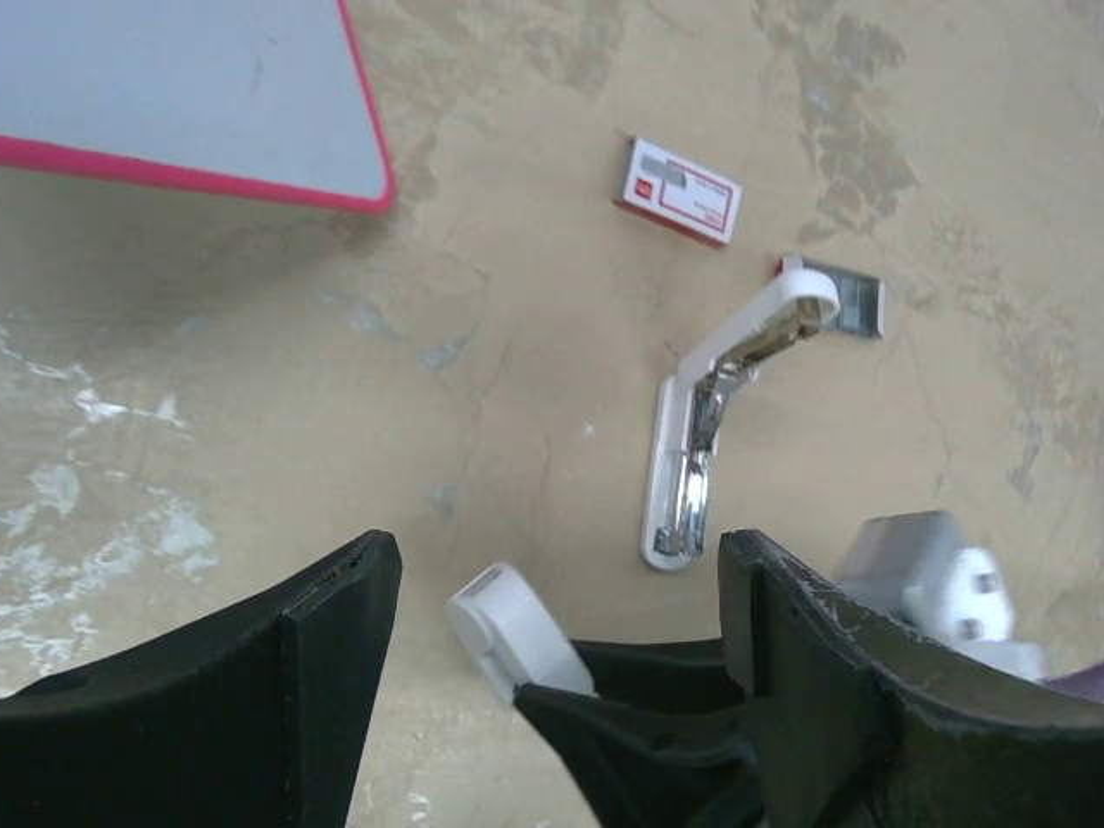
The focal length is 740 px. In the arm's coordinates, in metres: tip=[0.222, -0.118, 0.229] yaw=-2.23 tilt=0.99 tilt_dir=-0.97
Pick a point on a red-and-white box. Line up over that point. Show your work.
Red-and-white box: at (678, 194)
Where the gripper would land: (388, 511)
Offset right in the image ≈ 0.145 m
Offset up in the image ≈ 0.170 m
Image right, in the arm's axes = (cos(yaw), sin(yaw)) = (cos(-2.23), sin(-2.23)) = (-0.612, -0.790)
Image up, in the arm's axes = (-sin(yaw), cos(yaw)) = (0.790, -0.612)
Move = offset right × image right + offset up × image up = 0.145 × (-0.612, -0.790) + 0.170 × (0.790, -0.612) = (0.046, -0.219) m
Target = tip + move = (0.222, -0.118) + (0.046, -0.219) = (0.268, -0.337) m
Distance to move = √(0.046² + (-0.219)²) = 0.224 m
Lined up before moving (within 0.02 m)? 0.224 ≥ 0.02, so no
